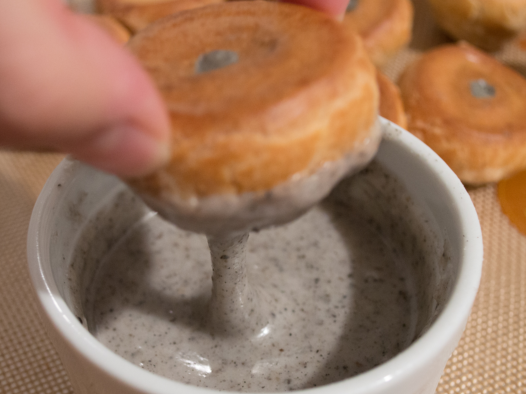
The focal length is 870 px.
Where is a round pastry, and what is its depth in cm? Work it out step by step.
Location: (257, 109)
Edge pixels: (133, 182), (366, 58)
Span in pixels = √((366 - 133)² + (182 - 58)²) = 264 px
Real span ≈ 4.2 cm
Distance = focal length · real span / span in pixels = 870 · 4.2 / 264 = 13.8 cm
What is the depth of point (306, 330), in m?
0.193
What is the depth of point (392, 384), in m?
0.154
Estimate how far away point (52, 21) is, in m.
0.116
